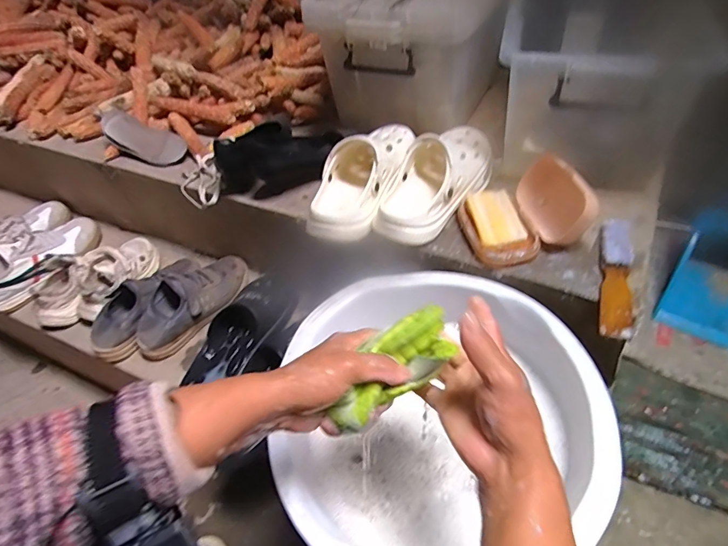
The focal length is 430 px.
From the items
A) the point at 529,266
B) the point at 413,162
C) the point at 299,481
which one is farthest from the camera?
the point at 413,162

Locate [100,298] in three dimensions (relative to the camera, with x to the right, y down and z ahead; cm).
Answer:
(-49.1, 4.8, 84.7)

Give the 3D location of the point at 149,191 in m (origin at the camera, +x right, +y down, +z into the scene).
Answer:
(-0.430, -0.165, 0.906)

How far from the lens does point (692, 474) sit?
2.260ft

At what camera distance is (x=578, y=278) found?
57.1 centimetres

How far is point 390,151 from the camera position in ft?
2.31

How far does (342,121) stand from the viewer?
84.8cm

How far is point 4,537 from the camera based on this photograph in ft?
0.84

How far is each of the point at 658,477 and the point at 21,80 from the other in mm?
1624

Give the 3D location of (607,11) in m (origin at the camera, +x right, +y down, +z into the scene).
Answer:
(0.461, -0.495, 0.780)

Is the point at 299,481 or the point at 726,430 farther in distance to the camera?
the point at 726,430

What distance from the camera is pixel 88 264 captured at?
87.7 cm

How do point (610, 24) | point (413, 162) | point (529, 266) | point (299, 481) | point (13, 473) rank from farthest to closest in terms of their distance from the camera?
1. point (610, 24)
2. point (413, 162)
3. point (529, 266)
4. point (299, 481)
5. point (13, 473)

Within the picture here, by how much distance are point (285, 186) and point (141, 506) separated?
589 millimetres

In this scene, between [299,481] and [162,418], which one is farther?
[299,481]

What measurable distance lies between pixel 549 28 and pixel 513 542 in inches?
36.47

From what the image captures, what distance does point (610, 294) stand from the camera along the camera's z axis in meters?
0.54

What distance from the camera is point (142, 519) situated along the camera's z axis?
30.4cm

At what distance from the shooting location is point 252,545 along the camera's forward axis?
74.3cm

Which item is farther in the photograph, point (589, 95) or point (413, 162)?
point (413, 162)

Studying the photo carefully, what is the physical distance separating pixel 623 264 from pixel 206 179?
722mm

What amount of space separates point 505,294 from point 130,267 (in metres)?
0.72

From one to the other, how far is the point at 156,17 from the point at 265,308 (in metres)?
1.01
